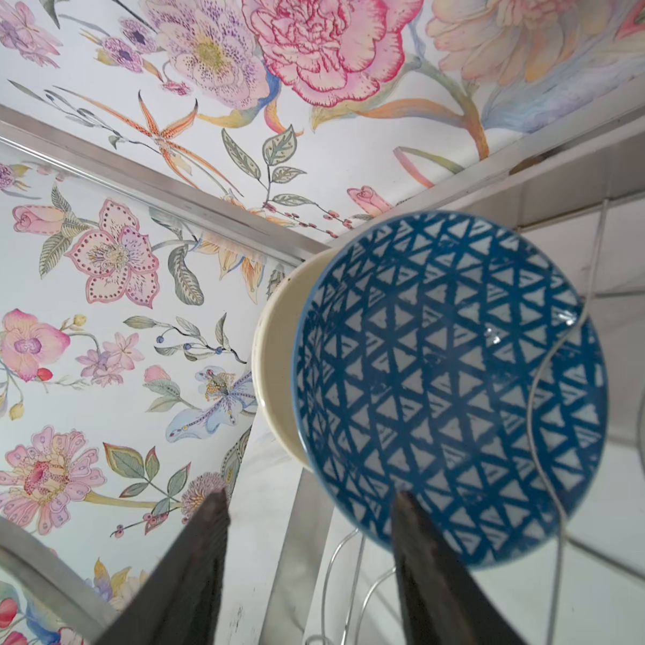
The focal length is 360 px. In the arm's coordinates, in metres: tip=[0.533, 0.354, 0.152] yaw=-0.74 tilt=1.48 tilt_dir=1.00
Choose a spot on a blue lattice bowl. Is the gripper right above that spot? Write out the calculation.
Blue lattice bowl: at (441, 305)
Where the gripper would land: (507, 562)
Error right in the image: about 0.025 m, ignoring height (the point only appears left of the landing spot because of the viewpoint)
Error up in the image: about 0.092 m
Image right, in the arm's axes = (cos(yaw), sin(yaw)) = (cos(-0.74), sin(-0.74)) = (0.738, -0.674)
Image up, in the arm's axes = (-sin(yaw), cos(yaw)) = (0.674, 0.738)
Move = error right * image right + error up * image up = 0.025 * (0.738, -0.674) + 0.092 * (0.674, 0.738) = (0.080, 0.051) m
Target = tip + move = (0.533, 0.354) + (0.080, 0.051) = (0.613, 0.405) m
Length of the move = sqrt(0.080^2 + 0.051^2) = 0.095 m
Lined up (within 0.02 m)? 0.095 >= 0.02, so no
